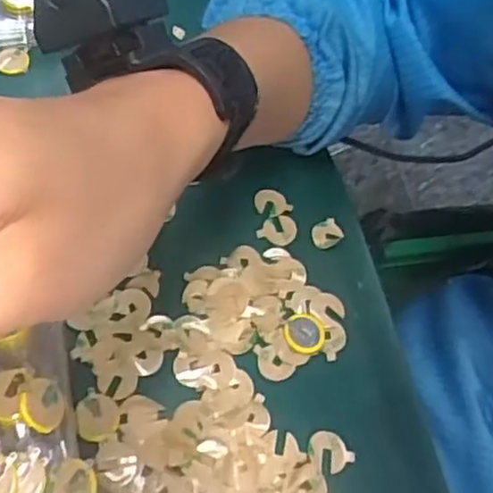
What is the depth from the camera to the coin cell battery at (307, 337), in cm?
33.3
